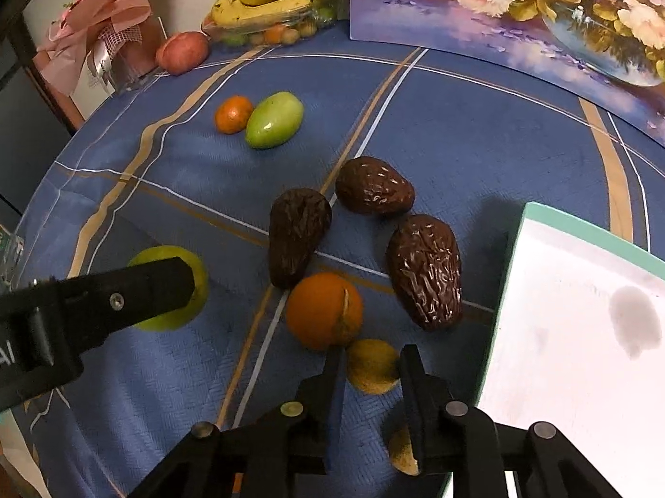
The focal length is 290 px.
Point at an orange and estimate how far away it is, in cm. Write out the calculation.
Position in the image: (324, 307)
Endpoints: (324, 272), (324, 350)
Size in pixels = 350 - 272 = 78 px
Actual size ≈ 3.5 cm
Depth = focal length · actual size / size in pixels = 290 · 3.5 / 78 = 13.0 cm
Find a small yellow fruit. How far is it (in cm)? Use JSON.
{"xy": [372, 360], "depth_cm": 11.7}
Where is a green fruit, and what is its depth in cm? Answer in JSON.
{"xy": [276, 119], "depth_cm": 17.9}
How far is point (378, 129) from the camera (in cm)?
19.8
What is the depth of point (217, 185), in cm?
18.8
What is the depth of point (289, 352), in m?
0.142
